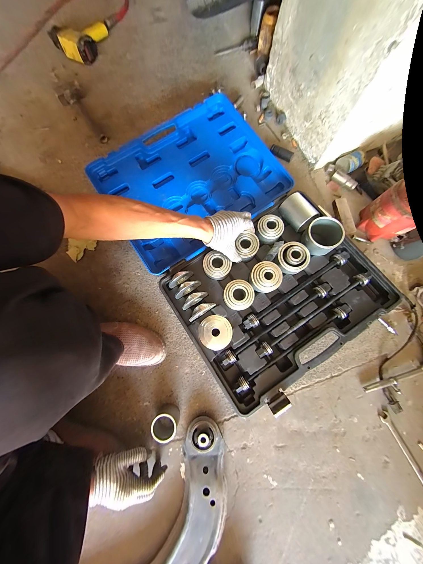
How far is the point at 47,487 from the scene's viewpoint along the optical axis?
0.281 metres

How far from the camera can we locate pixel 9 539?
0.629ft

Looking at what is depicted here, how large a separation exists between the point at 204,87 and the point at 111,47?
0.418 m

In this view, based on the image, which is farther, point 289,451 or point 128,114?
point 128,114

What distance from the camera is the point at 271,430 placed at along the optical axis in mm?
468

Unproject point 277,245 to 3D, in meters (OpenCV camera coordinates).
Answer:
(0.181, -0.100, 0.516)

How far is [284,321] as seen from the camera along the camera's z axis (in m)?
0.484

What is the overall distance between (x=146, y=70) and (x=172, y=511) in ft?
4.573

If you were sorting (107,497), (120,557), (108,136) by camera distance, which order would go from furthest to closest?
1. (108,136)
2. (120,557)
3. (107,497)

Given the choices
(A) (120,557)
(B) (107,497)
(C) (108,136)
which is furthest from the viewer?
(C) (108,136)

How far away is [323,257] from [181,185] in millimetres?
466

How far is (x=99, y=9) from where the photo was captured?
0.811 metres

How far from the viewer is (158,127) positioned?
0.577m

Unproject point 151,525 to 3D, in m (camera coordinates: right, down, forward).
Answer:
(-0.138, 0.558, 0.431)

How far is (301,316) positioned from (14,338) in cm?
51.3

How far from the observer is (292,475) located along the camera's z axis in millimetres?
450

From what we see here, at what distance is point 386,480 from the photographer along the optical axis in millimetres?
440

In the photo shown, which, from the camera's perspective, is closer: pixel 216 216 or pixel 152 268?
pixel 216 216

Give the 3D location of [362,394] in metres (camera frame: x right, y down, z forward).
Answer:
(0.385, 0.285, 0.478)

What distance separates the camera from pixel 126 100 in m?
0.698

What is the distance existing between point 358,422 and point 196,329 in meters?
0.465

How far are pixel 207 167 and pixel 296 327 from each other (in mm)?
543

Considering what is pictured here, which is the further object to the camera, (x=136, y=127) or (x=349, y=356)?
(x=136, y=127)
